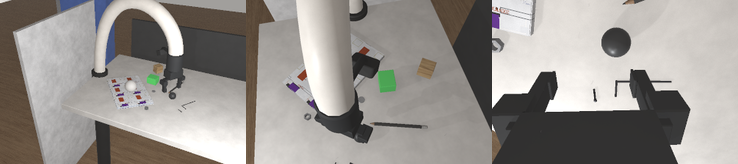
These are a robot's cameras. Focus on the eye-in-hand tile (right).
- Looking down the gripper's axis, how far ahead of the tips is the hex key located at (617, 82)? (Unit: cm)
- The gripper's remaining advance to be level with the hex key located at (617, 82) is 6.6 centimeters.
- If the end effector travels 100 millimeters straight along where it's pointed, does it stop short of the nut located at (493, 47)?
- No
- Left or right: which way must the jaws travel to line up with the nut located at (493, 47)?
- To grasp the nut located at (493, 47), the jaws have to slide left.
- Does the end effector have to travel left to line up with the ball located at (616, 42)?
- No
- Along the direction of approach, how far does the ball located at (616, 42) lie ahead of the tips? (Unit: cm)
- Depth-wise, along the approach, the ball located at (616, 42) lies in front of the fingers by 3.4 centimeters.
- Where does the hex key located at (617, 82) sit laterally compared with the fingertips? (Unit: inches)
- The sideways correction needed to align the end effector with the hex key located at (617, 82) is 1.2 inches to the right.
